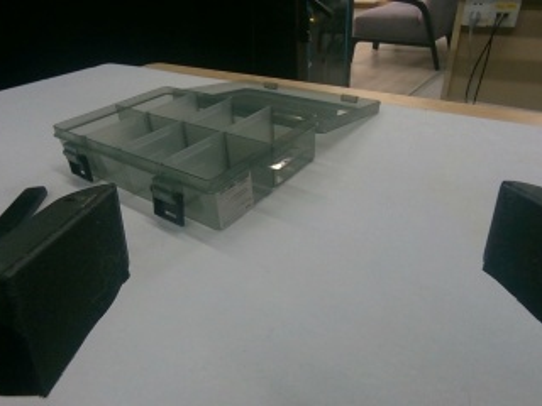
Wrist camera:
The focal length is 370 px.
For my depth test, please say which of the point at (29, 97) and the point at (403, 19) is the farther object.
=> point at (403, 19)
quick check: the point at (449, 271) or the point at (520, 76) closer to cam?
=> point at (449, 271)
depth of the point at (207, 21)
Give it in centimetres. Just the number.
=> 121.7
